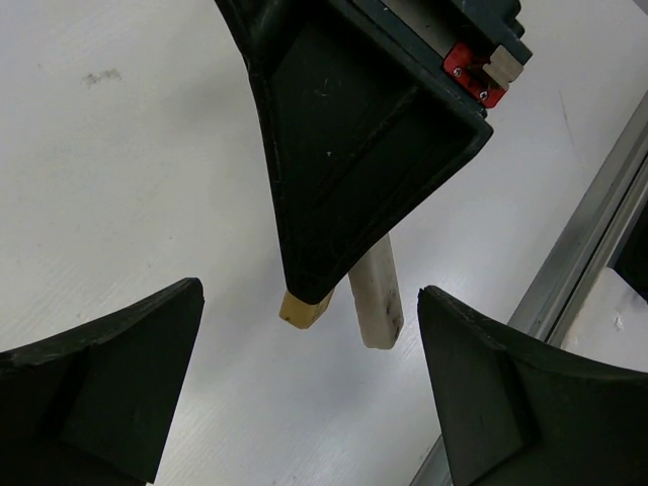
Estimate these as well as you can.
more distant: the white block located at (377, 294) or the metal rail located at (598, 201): the metal rail
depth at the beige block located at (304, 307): 14.5cm
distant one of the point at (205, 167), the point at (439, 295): the point at (205, 167)
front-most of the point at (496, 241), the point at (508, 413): the point at (508, 413)
